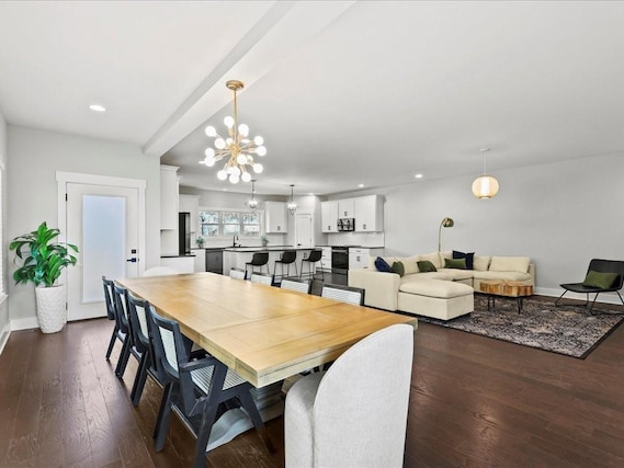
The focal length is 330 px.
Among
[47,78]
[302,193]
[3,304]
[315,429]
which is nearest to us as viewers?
[315,429]

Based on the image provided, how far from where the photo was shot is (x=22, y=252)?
4256 millimetres

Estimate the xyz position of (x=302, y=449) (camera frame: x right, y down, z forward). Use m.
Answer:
(-0.04, 0.86, 1.32)

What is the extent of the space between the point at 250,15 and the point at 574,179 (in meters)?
6.53

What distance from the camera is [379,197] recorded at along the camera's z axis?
938 centimetres

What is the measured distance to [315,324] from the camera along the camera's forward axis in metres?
1.85

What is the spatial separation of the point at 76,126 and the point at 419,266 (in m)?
5.79

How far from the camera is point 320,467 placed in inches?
50.4

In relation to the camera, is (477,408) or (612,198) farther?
(612,198)

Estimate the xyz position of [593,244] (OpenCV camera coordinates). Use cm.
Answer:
(506, 20, 577)

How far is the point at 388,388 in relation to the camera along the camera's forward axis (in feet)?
4.54

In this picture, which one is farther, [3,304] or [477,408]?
[3,304]

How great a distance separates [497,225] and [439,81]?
5150mm

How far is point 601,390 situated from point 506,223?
16.4ft

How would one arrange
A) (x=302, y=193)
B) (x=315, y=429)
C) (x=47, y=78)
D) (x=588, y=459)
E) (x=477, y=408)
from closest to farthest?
(x=315, y=429) → (x=588, y=459) → (x=477, y=408) → (x=47, y=78) → (x=302, y=193)

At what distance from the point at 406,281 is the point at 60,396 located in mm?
4389

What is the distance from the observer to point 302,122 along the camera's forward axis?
13.1 ft

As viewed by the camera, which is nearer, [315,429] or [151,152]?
[315,429]

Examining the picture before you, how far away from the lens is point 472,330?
4.10 metres

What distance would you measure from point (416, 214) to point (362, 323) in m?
7.20

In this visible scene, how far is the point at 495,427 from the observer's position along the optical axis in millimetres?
2046

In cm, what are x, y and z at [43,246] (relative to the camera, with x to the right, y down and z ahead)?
(-322, 14, 405)

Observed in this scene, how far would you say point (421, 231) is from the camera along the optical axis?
27.7 ft
